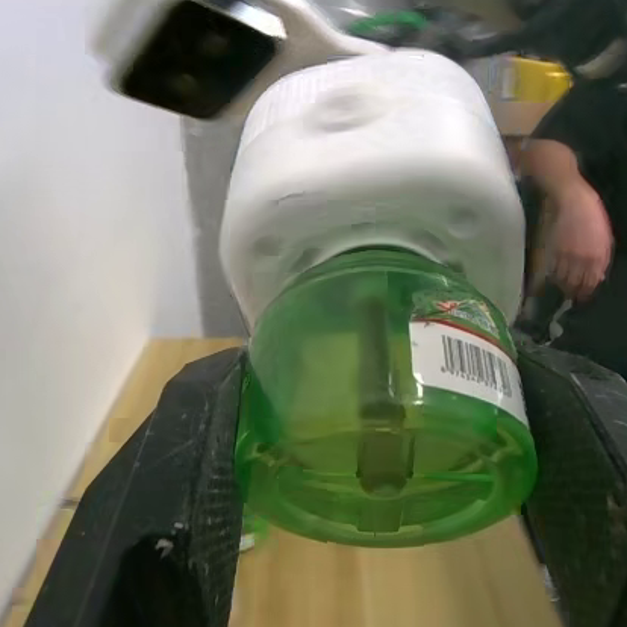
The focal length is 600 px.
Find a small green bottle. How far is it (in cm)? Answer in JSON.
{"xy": [385, 438], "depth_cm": 7.0}
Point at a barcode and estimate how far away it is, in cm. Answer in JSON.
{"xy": [470, 362], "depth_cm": 7.6}
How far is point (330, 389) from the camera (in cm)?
7.3
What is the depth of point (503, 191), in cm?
9.5
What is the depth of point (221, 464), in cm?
7.2
